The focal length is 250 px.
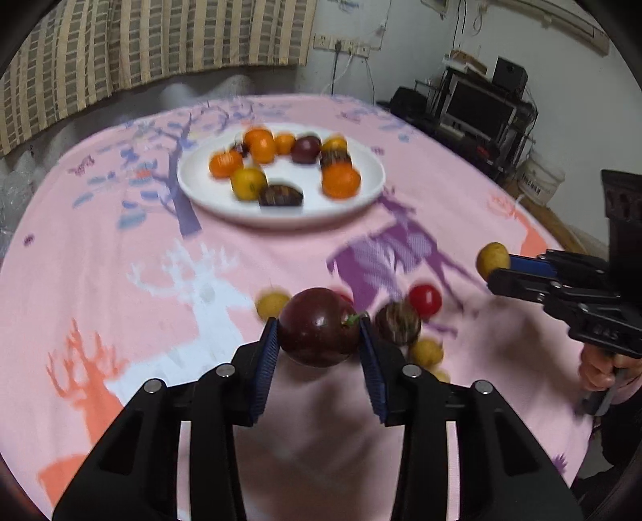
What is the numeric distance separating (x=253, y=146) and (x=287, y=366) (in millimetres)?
277

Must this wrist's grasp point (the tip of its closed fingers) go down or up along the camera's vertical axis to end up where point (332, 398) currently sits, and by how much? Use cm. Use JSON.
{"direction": "down", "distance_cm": 5.2}

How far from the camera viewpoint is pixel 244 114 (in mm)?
442

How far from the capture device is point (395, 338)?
16.1 centimetres

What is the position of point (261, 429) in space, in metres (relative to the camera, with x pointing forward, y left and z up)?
(0.123, 0.034, -0.100)

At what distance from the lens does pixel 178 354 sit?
14.4 cm

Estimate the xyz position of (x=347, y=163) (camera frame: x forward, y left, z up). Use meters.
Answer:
(0.260, -0.033, 0.113)

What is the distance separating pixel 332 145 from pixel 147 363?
328 mm

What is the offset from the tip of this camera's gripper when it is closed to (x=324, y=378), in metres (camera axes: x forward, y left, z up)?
(0.021, -0.005, -0.041)

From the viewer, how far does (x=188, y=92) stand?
2.356 ft

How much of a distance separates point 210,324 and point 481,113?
1624mm

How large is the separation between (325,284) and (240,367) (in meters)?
0.127

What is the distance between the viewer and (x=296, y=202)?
0.750 feet

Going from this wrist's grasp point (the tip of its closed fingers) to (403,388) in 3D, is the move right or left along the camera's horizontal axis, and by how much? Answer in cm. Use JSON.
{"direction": "right", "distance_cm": 2.9}

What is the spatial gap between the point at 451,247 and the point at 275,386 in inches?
9.26

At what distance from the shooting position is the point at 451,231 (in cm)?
27.7

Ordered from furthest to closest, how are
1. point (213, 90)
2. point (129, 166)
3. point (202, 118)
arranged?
point (213, 90)
point (202, 118)
point (129, 166)

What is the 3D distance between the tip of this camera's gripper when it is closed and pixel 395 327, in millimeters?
65

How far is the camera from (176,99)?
71.3 cm

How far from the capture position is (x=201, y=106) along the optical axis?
472 mm

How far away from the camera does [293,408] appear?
0.444ft

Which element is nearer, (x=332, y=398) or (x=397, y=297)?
(x=332, y=398)

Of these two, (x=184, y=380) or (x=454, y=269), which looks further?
(x=454, y=269)

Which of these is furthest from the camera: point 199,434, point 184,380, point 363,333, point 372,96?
point 372,96

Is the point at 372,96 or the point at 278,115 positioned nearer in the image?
the point at 278,115

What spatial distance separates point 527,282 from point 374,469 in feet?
0.495

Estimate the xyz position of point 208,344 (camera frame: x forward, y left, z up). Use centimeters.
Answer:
(15.4, 7.7, -5.6)
